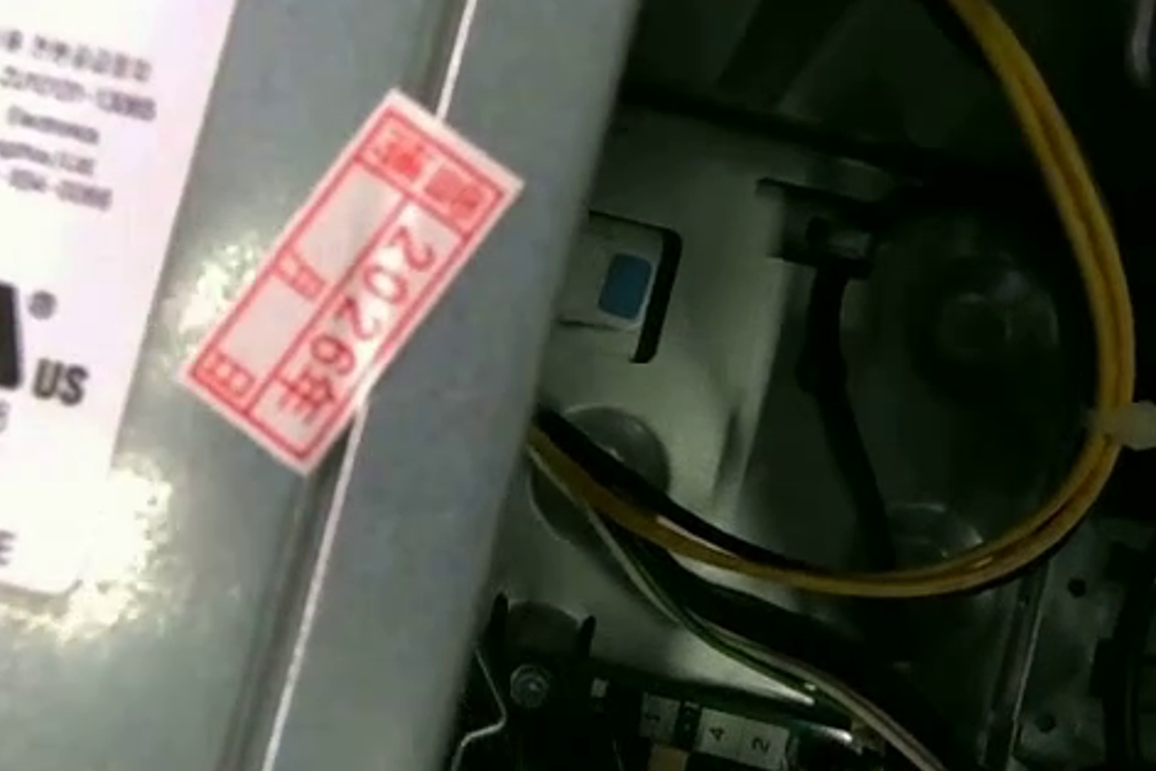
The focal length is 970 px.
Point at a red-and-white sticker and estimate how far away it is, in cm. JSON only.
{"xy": [408, 202], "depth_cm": 4.0}
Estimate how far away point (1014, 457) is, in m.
0.190
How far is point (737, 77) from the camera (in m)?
0.171
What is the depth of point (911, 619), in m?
0.187
